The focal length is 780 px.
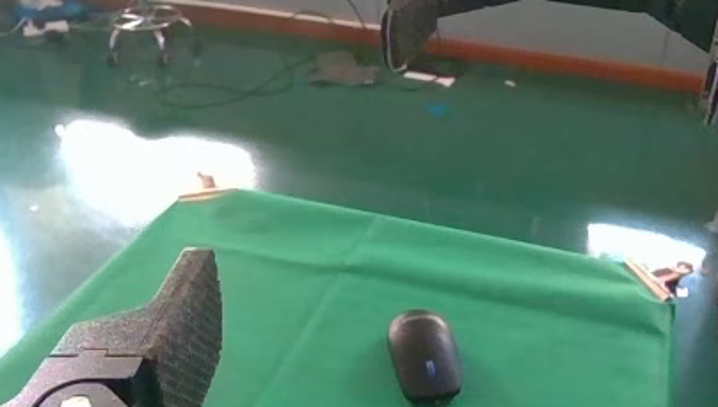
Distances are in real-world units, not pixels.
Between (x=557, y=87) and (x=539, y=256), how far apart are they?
90.15 inches

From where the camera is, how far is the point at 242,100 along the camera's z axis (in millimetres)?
2891

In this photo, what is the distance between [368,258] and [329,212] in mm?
96

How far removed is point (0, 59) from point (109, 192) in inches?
48.04

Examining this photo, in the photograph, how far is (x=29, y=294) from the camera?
1.971 metres

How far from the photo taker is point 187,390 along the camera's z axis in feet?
0.451

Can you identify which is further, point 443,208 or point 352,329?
point 443,208

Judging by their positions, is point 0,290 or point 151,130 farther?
point 151,130

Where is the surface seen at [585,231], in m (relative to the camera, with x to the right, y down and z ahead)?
(0.647, 0.081, 2.156)

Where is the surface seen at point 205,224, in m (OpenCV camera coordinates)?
(-0.167, 0.024, 0.872)

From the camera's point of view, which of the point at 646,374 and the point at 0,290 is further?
the point at 0,290

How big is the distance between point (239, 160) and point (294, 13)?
116.3 cm

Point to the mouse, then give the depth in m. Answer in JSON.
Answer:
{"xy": [425, 354], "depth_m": 0.666}

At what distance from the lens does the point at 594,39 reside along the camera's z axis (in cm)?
298.9

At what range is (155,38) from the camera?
334.9cm

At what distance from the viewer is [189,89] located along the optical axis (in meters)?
2.972

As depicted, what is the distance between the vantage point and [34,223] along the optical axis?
223.3 cm

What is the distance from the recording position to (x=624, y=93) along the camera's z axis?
9.620 feet
